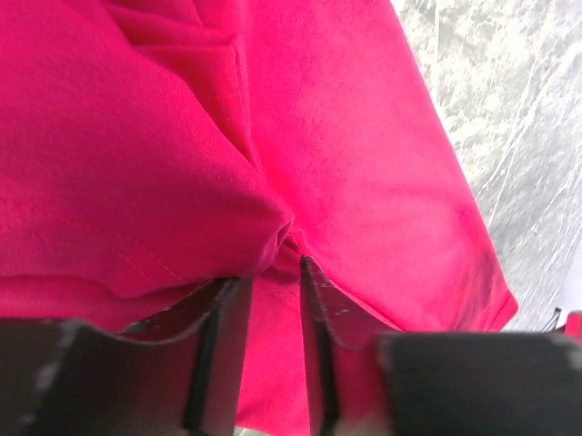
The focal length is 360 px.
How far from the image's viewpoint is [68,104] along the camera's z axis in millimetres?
89

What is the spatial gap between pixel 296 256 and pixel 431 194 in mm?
114

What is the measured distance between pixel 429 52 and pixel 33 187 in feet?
0.623

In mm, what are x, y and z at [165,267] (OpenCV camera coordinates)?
(-41, 16, 117)

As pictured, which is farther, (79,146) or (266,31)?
(266,31)

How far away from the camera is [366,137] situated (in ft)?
0.565

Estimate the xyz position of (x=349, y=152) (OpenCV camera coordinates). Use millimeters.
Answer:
(28, -32, 167)

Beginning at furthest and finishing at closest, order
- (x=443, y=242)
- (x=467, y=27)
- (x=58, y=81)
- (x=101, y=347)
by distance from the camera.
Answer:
(x=443, y=242), (x=467, y=27), (x=58, y=81), (x=101, y=347)

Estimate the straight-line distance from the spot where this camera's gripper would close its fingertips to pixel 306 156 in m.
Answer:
0.046

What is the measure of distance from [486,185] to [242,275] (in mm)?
248

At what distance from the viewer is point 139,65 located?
0.095m

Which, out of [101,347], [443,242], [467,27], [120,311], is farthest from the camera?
[443,242]

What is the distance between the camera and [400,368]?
0.103 feet

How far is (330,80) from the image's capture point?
5.81 inches

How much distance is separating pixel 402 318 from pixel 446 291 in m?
0.068

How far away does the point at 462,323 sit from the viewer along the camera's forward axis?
33.8 cm

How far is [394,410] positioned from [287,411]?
0.181m

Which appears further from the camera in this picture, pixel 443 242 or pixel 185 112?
pixel 443 242

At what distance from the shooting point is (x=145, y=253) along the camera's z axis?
0.113 m

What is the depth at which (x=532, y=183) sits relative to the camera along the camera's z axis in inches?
14.10

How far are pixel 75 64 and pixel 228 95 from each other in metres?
0.044

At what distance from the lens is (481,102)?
0.240m

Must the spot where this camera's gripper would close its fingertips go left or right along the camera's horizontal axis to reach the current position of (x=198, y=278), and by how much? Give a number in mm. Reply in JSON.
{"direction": "left", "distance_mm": 26}

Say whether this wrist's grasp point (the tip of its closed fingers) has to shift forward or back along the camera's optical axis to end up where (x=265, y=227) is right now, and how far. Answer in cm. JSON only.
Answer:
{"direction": "back", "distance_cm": 2.5}

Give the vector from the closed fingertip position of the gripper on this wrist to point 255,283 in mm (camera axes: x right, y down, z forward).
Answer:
(-9, 9, 2)

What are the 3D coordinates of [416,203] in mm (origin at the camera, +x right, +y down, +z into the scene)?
(78, -10, 218)
